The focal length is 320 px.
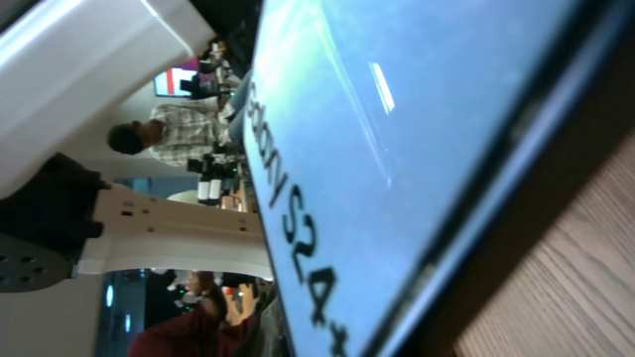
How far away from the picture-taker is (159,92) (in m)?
2.319

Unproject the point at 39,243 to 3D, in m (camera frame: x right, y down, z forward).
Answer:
(-0.193, 0.047, 0.224)

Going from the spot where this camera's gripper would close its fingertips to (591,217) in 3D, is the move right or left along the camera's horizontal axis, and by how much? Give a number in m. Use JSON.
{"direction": "right", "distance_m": 0.201}

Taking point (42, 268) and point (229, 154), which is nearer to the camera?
point (42, 268)

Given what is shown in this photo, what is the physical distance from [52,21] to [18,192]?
0.133 m

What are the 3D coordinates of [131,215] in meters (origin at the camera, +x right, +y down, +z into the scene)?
(-0.156, 0.033, 0.274)

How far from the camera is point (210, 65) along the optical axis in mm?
2424

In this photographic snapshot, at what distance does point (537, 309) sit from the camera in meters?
0.268

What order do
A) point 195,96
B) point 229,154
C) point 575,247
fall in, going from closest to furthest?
point 575,247 < point 229,154 < point 195,96

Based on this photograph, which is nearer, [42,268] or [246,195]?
[42,268]

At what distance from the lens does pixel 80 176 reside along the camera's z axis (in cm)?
25.6

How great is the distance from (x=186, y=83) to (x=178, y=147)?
790mm

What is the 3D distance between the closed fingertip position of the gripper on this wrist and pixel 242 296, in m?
1.762

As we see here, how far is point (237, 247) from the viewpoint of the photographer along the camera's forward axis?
0.318 metres

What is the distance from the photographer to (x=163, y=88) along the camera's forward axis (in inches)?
91.95

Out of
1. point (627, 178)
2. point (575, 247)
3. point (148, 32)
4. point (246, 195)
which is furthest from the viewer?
point (246, 195)

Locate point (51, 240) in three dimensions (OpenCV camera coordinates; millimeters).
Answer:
(-190, 46, 231)

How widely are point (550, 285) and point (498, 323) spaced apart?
0.226 feet

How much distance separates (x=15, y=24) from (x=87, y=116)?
51 millimetres

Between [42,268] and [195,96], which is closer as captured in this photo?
[42,268]

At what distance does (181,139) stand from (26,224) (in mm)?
1726

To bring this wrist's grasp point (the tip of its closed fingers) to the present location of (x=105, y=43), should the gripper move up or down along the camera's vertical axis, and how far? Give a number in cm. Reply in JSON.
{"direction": "up", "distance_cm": 10.3}

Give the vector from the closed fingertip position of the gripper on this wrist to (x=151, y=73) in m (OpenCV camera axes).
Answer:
(-0.091, -0.092, 0.084)

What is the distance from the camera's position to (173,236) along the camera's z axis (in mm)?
287

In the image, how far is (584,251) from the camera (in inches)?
9.27

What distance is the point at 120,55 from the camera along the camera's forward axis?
167mm

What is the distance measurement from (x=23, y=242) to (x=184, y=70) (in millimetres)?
2475
